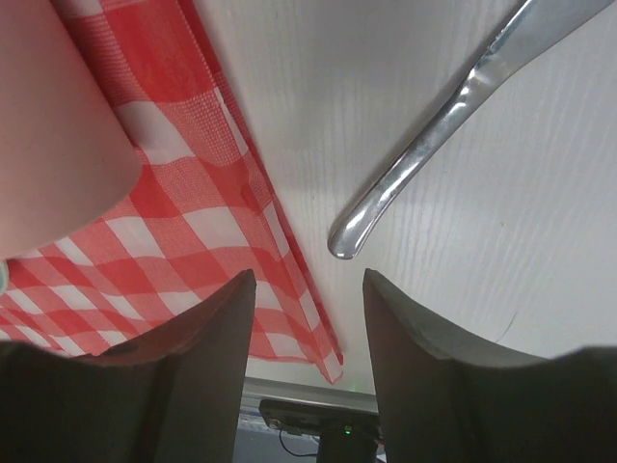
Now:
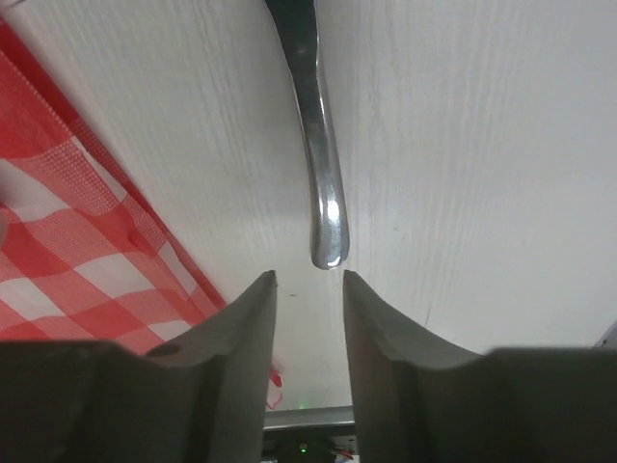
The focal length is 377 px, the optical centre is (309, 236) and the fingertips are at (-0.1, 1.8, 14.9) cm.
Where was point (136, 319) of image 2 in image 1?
[224, 273]
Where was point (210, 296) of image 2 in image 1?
[298, 262]
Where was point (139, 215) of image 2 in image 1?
[254, 172]
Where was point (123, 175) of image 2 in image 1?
[246, 130]
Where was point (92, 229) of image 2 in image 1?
[207, 179]
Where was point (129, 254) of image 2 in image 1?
[235, 209]
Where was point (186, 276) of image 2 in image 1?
[282, 238]
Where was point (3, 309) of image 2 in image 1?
[114, 242]
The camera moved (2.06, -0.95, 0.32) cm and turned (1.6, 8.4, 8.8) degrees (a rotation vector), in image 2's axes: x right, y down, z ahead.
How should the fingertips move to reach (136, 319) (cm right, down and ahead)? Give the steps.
Same point in image 1: (224, 273)
Lens distortion: small
With the camera's turn undone = (224, 273) rotated by (-1.6, -8.4, -8.8) degrees = (171, 303)
Disparity in x = 171 - 136 = 35 px
Pixels from centre = 171 - 309 = -138 px
Depth = (focal length · move right - pixels from centre · move ahead) / disparity = (377 · 2.06 - (-138) · 0.32) / 35 = (776.62 - (-44.16)) / 35 = 820.78 / 35 = 23.5 cm
Right of the camera = (x - centre x) · depth / focal length = (136 - 309) · 23.5 / 377 = -10.8 cm
Down from the camera = (y - centre y) · depth / focal length = (319 - 236) · 23.5 / 377 = 5.2 cm
Offset = (right, down, depth) - fingertips = (-10.8, 5.2, 23.5) - (-0.1, 1.8, 14.9) = (-10.7, 3.4, 8.6) cm
Would closing now pinch that exact spot? no
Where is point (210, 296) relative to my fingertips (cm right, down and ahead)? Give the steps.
Same point in image 1: (298, 262)
Lens distortion: small
With the camera's turn undone = (298, 262) rotated by (-1.6, -8.4, -8.8) degrees = (247, 279)
Disparity in x = 247 - 210 = 37 px
Pixels from centre = 247 - 309 = -62 px
Depth = (focal length · move right - pixels from centre · move ahead) / disparity = (377 · 2.06 - (-62) · 0.32) / 37 = (776.62 - (-19.84)) / 37 = 796.46 / 37 = 21.5 cm
Right of the camera = (x - centre x) · depth / focal length = (210 - 309) · 21.5 / 377 = -5.6 cm
Down from the camera = (y - centre y) · depth / focal length = (296 - 236) · 21.5 / 377 = 3.4 cm
Offset = (right, down, depth) - fingertips = (-5.6, 3.4, 21.5) - (-0.1, 1.8, 14.9) = (-5.5, 1.6, 6.6) cm
Would closing now pinch that exact spot? no
